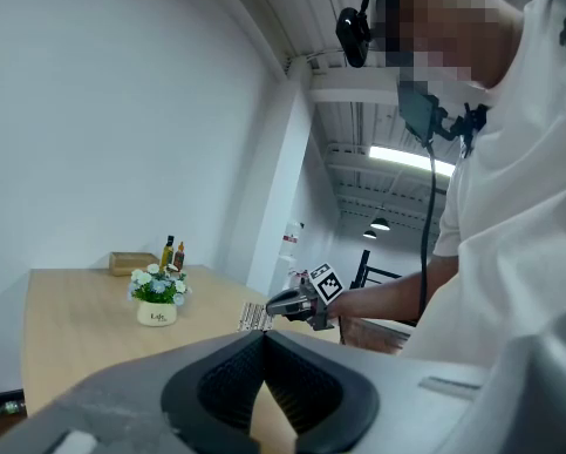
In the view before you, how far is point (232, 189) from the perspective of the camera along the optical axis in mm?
1377

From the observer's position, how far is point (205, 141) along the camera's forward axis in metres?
1.036

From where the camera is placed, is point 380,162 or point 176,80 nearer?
point 176,80

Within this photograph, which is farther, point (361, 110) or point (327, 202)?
point (327, 202)

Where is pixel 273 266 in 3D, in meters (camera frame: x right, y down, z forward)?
(-0.093, 0.416, 1.815)

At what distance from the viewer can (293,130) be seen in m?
1.534

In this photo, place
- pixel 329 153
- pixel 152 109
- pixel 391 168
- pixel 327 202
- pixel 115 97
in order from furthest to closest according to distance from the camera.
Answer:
pixel 327 202, pixel 329 153, pixel 391 168, pixel 152 109, pixel 115 97

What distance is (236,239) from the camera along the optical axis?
1504 mm

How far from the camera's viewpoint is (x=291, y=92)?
1437 millimetres

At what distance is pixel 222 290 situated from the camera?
0.884 m

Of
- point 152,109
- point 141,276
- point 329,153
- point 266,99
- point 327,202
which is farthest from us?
point 327,202

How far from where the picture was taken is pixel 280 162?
4.806ft

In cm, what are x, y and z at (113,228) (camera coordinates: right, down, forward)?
(-82.5, -0.7, 64.0)

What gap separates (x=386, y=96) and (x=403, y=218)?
3.427 meters

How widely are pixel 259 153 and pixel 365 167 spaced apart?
95.93 inches

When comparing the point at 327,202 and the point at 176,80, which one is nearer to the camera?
the point at 176,80

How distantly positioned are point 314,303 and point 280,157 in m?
1.286

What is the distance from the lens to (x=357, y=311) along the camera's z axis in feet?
1.416

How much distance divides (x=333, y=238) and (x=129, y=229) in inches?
172.49

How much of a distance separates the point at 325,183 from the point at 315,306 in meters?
3.517

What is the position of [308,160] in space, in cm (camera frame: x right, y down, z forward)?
(42.7, -107.4, 279.9)

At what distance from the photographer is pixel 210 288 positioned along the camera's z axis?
0.865 m

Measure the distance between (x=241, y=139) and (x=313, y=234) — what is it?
8.785ft
